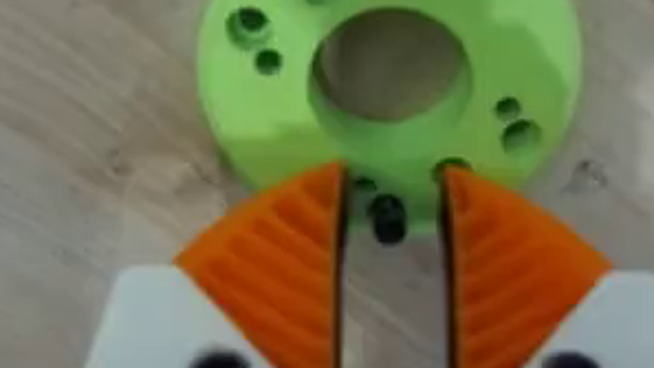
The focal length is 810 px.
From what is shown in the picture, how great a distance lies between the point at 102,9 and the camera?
0.649 feet

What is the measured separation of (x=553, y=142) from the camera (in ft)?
0.680

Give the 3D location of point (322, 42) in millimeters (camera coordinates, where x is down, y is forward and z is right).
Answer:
(-36, 204, -1)

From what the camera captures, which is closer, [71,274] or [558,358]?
[558,358]

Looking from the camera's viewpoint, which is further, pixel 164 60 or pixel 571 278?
pixel 164 60

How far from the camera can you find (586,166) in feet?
0.700

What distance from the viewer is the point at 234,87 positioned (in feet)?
0.675

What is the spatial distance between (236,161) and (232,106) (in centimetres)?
1.5

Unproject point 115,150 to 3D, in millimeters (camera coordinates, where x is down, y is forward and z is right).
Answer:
(-9, 218, -56)

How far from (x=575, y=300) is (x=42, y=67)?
0.144 m

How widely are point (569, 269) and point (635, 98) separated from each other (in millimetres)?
84

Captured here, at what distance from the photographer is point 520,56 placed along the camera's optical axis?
0.200 metres

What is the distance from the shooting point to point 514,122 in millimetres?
211

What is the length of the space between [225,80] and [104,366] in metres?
0.101

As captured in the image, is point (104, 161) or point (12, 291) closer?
point (104, 161)

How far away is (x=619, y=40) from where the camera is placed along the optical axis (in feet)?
0.641

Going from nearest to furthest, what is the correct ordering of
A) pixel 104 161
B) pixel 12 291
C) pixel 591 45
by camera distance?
1. pixel 591 45
2. pixel 104 161
3. pixel 12 291

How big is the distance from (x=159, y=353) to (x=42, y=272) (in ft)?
0.431

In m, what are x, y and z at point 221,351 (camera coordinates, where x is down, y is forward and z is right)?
(0.024, 0.120, -0.015)

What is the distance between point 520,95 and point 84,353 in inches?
6.04

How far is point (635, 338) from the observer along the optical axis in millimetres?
119

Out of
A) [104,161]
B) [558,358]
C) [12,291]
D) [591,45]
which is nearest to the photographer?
[558,358]

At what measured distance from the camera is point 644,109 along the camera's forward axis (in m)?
0.204
